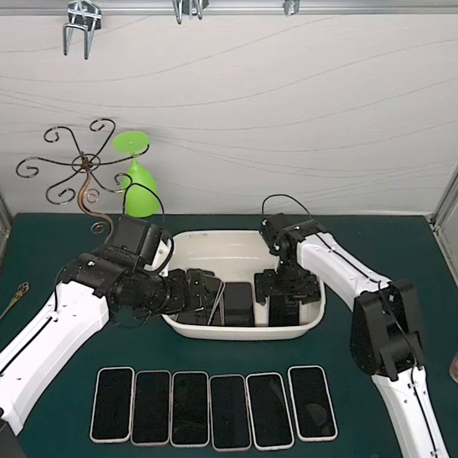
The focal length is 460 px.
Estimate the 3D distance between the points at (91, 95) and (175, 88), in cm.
18.4
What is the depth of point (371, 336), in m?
0.64
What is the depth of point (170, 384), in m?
0.92
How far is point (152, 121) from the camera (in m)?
1.03
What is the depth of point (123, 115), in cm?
103.4
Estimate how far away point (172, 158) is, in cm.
112.4
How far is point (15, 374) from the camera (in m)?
0.47
